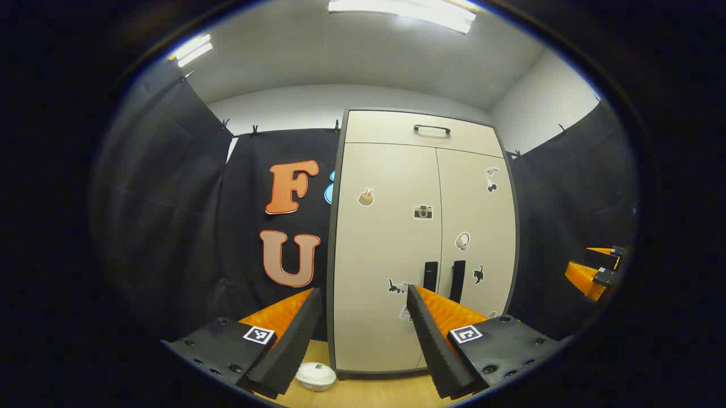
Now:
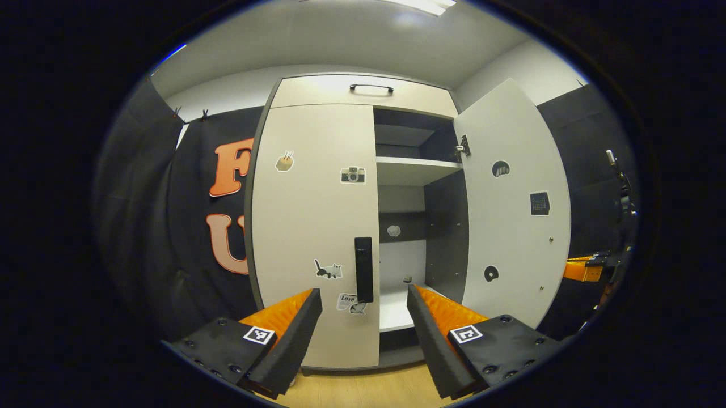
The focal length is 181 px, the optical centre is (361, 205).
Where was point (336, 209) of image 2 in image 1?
[409, 239]
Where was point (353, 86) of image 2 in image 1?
[416, 126]
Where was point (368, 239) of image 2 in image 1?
[435, 263]
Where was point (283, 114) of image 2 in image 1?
[359, 150]
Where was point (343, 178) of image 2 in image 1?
[416, 214]
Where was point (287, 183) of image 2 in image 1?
[368, 216]
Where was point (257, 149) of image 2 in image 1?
[339, 183]
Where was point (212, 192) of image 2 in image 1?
[268, 210]
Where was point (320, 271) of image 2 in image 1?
[391, 287]
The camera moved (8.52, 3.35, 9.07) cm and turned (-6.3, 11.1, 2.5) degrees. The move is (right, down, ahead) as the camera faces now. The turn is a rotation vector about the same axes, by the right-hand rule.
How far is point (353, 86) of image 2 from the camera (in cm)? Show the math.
Match in image 1: (416, 126)
Lens distortion: too large to triangulate
Depth ≈ 38.9 cm
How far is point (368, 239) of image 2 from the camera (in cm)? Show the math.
Match in image 1: (435, 263)
Lens distortion: too large to triangulate
Depth ≈ 31.8 cm
